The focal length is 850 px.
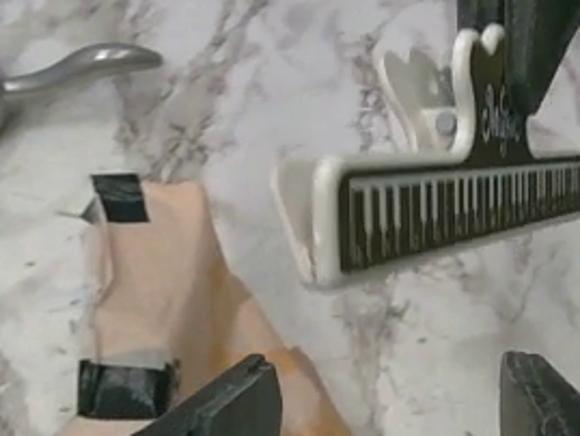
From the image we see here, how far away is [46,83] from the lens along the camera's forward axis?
54.2cm

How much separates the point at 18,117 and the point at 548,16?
453 millimetres

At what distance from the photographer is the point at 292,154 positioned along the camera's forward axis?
21.11 inches

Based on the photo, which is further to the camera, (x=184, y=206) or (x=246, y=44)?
(x=246, y=44)

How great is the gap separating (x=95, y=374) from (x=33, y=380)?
0.210 meters

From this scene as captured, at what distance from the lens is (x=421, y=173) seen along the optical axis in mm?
150

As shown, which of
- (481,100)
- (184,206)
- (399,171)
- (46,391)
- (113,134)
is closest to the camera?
(399,171)

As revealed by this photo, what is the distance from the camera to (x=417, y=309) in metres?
0.471

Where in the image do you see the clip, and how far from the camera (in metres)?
[443, 203], 0.158 metres

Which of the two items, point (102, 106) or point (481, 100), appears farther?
point (102, 106)

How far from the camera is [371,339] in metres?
0.465

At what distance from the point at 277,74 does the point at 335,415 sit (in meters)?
0.279

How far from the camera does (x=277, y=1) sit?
0.605m

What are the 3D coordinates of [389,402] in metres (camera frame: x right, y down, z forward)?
(0.053, 0.098, 0.445)

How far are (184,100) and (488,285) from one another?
23.2 cm

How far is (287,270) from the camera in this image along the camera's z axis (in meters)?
0.494

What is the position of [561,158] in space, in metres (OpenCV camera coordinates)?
(0.072, -0.016, 0.218)

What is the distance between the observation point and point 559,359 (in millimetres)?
444
